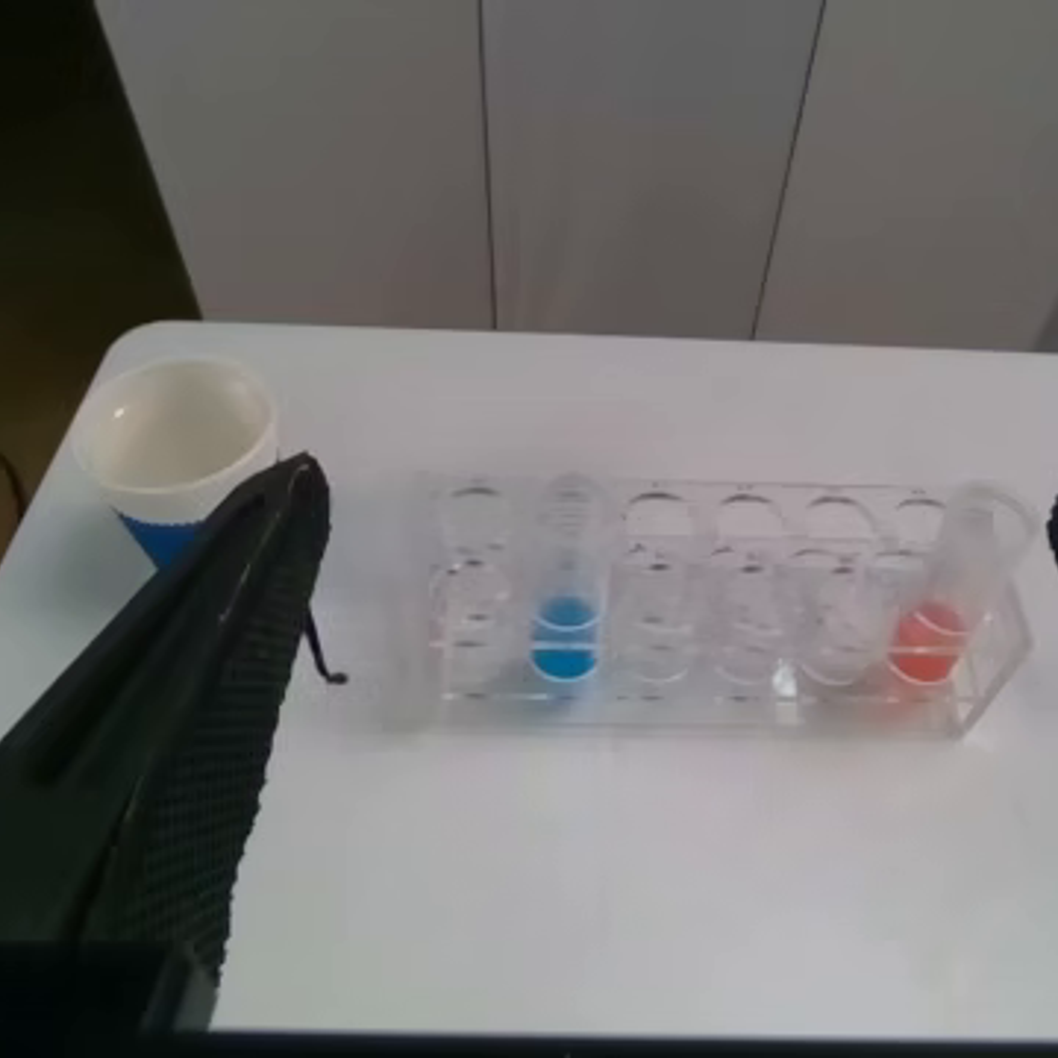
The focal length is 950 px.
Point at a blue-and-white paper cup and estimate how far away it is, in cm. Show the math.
Location: (177, 424)
Edges: (107, 501), (242, 370)
Size in the image = sqrt((242 - 107)^2 + (501 - 370)^2) = 188 px
Actual size: about 7.6 cm
Depth = focal length * actual size / size in the image = 950 * 7.6 / 188 = 38.4 cm
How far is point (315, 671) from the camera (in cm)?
40.5
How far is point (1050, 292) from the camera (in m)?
1.093
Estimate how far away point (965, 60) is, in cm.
101.0
